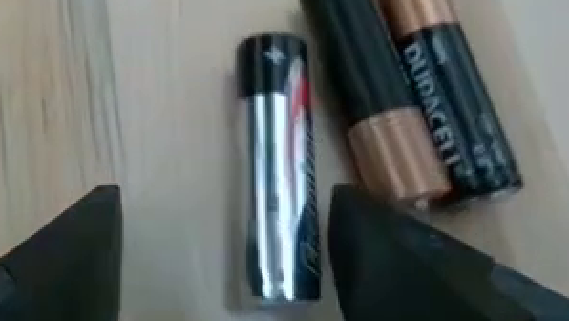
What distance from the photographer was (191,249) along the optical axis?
0.113 metres

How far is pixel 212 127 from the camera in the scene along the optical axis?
121 mm

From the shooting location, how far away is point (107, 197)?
3.73 inches

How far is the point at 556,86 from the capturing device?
140 mm

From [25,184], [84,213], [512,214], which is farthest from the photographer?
[512,214]

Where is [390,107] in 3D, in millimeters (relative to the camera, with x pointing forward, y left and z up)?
(116, -18, 10)

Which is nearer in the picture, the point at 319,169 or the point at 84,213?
the point at 84,213

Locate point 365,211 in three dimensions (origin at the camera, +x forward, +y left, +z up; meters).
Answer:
(0.096, -0.011, -0.007)

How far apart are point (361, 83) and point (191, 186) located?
0.037 meters

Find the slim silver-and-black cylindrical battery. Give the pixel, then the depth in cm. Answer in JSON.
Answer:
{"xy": [279, 167], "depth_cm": 10.9}

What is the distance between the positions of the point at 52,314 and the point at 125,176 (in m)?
0.053

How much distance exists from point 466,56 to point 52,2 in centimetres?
8.3

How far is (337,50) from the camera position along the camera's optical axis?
119mm

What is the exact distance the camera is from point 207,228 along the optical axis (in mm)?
114

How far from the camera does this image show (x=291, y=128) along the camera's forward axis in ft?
0.364

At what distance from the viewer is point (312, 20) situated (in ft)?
0.408

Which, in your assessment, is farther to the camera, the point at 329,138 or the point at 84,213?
the point at 329,138

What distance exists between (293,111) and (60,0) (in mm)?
55
